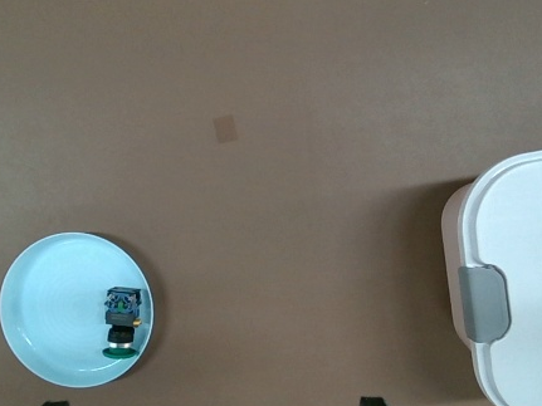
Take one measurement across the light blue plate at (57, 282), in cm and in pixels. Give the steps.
Actual size ≈ 18.3 cm
Opposite edges: (76, 233), (76, 386)
Size in the image = 386 - 233 = 153 px
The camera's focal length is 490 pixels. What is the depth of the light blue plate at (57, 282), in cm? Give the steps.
Depth = focal length * actual size / size in the image = 490 * 18.3 / 153 = 58.6 cm
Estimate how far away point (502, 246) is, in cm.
39.9
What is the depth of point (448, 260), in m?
0.520
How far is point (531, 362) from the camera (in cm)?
40.5
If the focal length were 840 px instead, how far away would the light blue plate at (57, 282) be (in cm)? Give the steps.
Depth = focal length * actual size / size in the image = 840 * 18.3 / 153 = 100.5 cm
